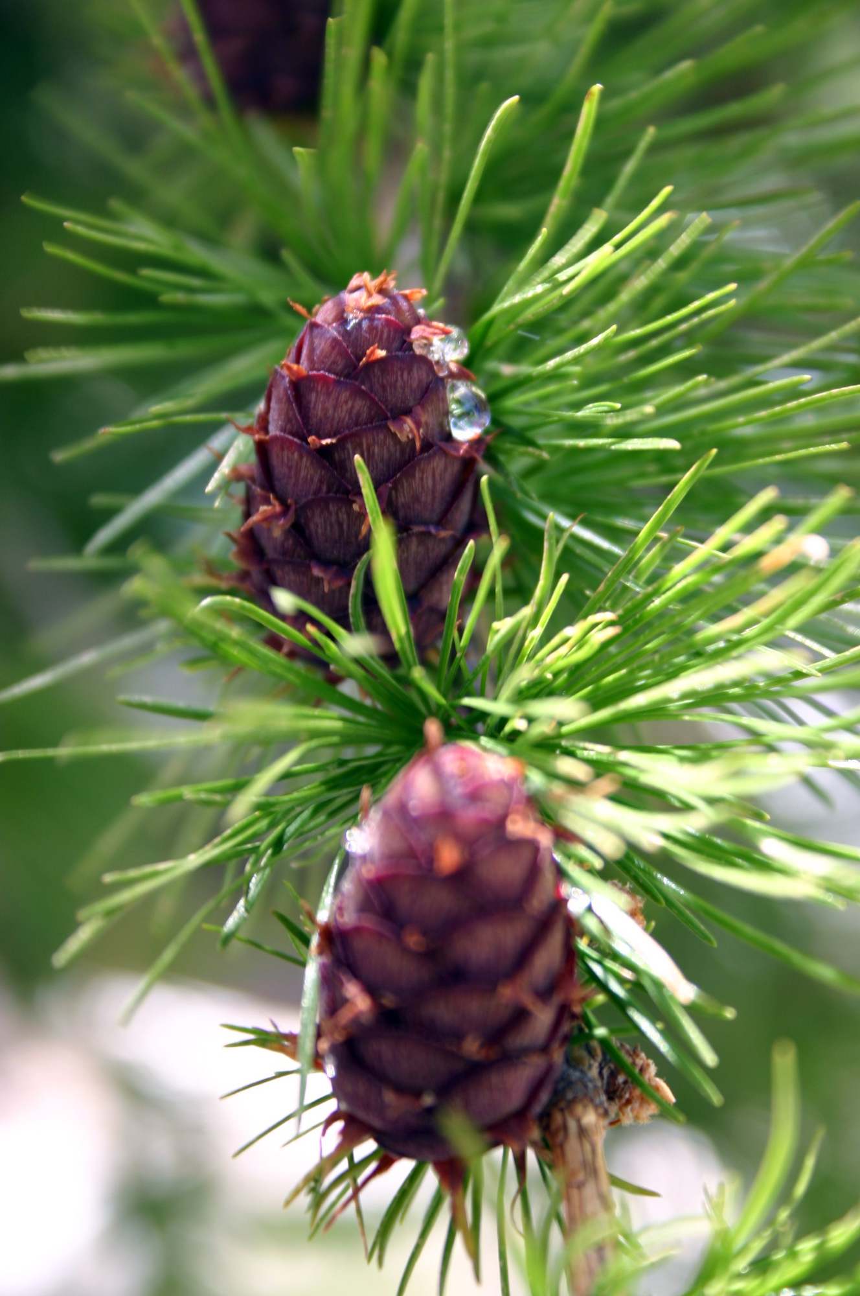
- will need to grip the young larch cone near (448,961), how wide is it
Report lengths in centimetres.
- about 2 centimetres
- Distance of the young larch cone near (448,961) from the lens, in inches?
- about 4 inches
